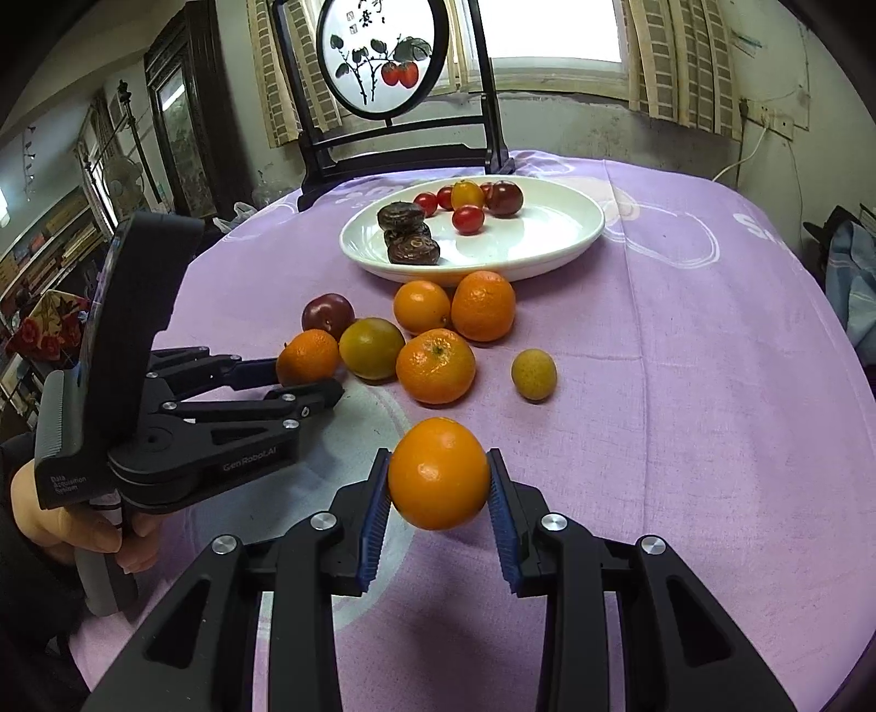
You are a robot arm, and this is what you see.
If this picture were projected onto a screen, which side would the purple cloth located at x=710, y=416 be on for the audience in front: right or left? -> Right.
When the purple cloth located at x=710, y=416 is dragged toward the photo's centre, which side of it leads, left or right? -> Left.
